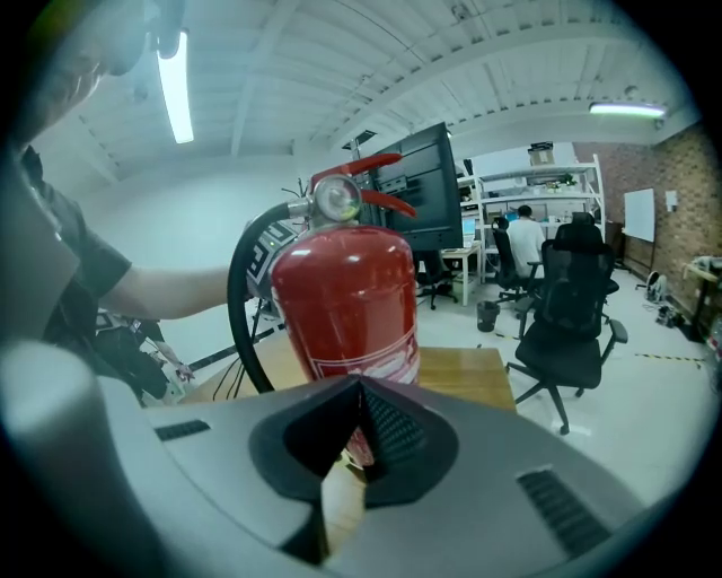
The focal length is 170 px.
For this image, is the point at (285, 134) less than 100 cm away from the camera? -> no
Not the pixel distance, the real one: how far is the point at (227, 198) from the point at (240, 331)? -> 261 cm
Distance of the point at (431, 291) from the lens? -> 248 cm
